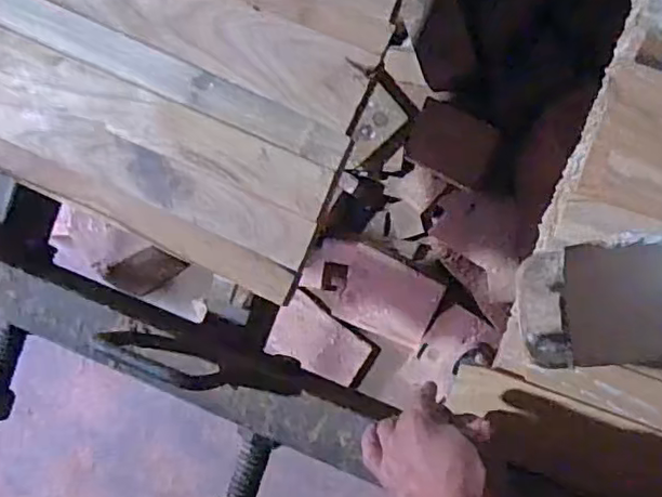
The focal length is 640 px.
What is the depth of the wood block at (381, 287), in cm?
132.3
